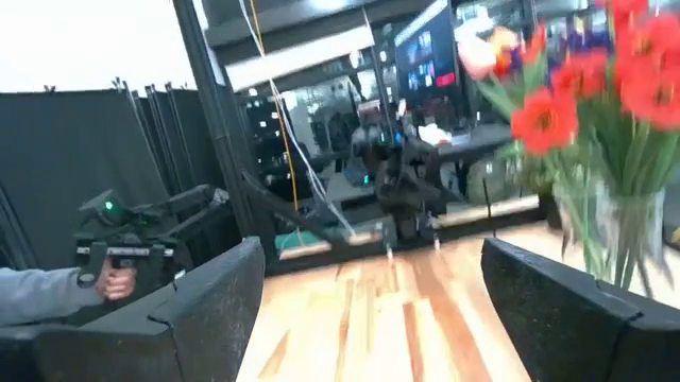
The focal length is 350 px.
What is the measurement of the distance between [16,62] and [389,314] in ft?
8.33

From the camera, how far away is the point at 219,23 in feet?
10.96

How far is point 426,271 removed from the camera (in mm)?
668

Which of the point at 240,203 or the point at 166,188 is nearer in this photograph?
the point at 240,203

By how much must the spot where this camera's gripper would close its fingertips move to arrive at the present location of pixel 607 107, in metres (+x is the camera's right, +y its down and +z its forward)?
(0.189, -0.083, 0.152)

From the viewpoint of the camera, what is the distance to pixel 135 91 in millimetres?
2475

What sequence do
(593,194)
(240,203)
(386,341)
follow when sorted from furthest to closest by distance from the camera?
(240,203) → (386,341) → (593,194)

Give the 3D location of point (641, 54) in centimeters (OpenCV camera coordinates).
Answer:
(18.3, -8.5, 21.2)

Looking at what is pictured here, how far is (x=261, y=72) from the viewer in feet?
11.47

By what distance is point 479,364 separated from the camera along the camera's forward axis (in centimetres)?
40.3

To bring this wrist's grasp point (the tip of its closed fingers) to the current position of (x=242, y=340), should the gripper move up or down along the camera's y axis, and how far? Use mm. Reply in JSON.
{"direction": "down", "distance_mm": 20}

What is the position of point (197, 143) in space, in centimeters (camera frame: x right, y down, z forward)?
(-123.4, -39.2, 282.9)

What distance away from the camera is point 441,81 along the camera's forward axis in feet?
4.17

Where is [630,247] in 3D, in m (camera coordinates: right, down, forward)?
(0.250, 0.050, 0.300)

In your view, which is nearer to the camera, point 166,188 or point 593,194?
point 593,194

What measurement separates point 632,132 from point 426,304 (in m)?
0.39

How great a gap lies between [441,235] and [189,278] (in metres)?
0.76

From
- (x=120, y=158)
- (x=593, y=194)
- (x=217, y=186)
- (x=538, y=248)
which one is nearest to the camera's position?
(x=593, y=194)

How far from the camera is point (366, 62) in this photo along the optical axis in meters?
3.42

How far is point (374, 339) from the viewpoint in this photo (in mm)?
500

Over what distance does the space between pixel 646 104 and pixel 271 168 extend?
3658 millimetres

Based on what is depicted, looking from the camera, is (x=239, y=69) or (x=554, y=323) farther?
(x=239, y=69)

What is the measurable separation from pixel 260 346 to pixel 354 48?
3.30 meters

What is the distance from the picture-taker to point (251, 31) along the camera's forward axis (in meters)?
3.33

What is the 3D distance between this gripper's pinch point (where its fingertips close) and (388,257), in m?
0.69

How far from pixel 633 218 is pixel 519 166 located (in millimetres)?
392

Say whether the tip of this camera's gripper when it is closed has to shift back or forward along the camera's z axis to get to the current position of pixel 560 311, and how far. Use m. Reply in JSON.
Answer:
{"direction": "back", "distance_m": 0.036}
